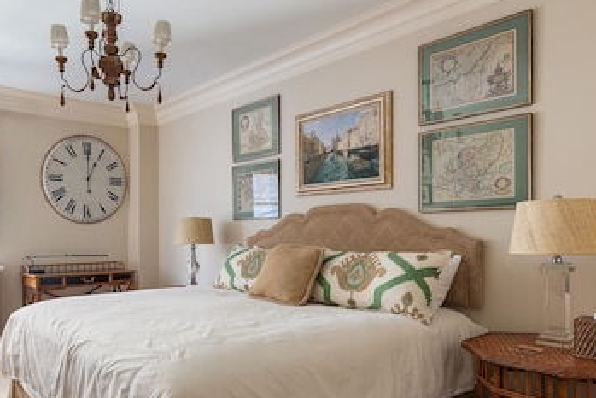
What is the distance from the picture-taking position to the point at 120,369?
5.00 feet

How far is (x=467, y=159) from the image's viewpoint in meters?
2.92

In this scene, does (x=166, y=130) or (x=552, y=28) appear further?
(x=166, y=130)

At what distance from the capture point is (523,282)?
8.84ft

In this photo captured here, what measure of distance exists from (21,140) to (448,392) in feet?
14.1

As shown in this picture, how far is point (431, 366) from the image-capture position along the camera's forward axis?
2.33m

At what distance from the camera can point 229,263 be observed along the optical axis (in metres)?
3.50

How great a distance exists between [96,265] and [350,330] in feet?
11.7

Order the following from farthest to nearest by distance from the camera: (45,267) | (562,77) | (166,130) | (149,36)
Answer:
(166,130), (45,267), (149,36), (562,77)

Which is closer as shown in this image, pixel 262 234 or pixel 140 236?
pixel 262 234

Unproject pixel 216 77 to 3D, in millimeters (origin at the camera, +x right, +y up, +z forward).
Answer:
(-782, 1102, 4317)

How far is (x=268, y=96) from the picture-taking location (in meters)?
4.06

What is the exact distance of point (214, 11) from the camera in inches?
121

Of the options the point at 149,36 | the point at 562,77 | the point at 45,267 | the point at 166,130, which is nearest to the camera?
the point at 562,77

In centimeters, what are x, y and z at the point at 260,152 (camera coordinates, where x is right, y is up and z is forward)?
(-36, 39, 408)

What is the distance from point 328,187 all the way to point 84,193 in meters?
2.80

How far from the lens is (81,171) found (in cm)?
478

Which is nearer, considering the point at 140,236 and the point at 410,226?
the point at 410,226

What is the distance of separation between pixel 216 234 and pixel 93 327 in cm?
252

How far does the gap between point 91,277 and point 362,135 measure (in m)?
2.92

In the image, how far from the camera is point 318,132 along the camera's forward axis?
368 cm

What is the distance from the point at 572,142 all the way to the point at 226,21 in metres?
2.16

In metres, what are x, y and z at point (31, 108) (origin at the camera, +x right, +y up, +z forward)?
(-2.70, 0.92, 4.44)
